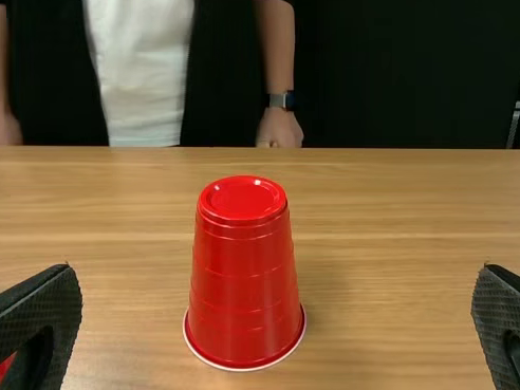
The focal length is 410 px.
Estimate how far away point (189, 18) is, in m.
0.623
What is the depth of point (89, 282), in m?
0.366
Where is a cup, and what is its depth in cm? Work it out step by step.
Location: (244, 323)
Edges: (193, 267), (296, 279)
Span in the image = √((296 - 193)² + (279 - 267)²) = 104 px
Physical span ≈ 7.6 cm
Depth = focal length · physical span / span in the image = 410 · 7.6 / 104 = 30.0 cm
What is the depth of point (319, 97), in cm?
83.7
